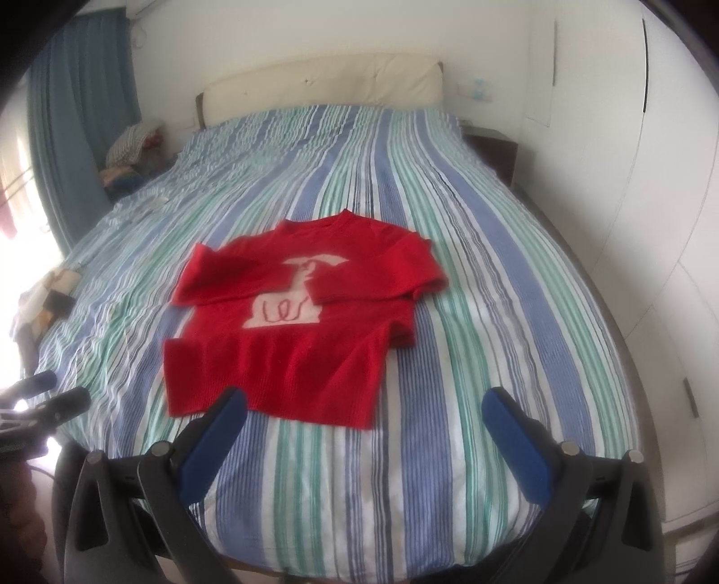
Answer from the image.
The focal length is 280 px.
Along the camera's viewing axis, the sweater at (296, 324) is 371 millimetres out.
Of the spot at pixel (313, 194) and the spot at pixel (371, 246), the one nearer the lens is the spot at pixel (371, 246).
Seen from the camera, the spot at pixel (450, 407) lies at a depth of 297 millimetres.
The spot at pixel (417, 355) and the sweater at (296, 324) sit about 167 millimetres from each other.
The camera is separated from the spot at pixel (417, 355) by 348 millimetres.
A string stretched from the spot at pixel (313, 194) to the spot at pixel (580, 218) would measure 1306 millimetres.
